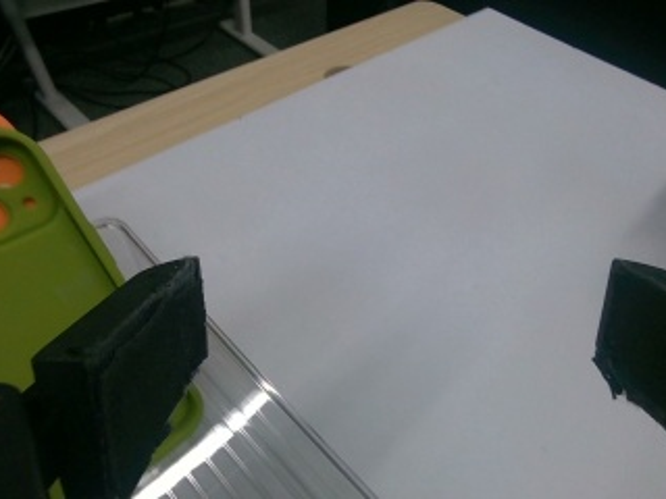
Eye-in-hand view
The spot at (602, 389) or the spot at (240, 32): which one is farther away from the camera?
the spot at (240, 32)
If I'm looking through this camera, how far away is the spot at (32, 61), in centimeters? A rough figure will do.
136 cm
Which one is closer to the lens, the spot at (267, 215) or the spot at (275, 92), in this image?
the spot at (267, 215)
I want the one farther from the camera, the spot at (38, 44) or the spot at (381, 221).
the spot at (38, 44)
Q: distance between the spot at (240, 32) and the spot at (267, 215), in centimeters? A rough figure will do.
173 cm
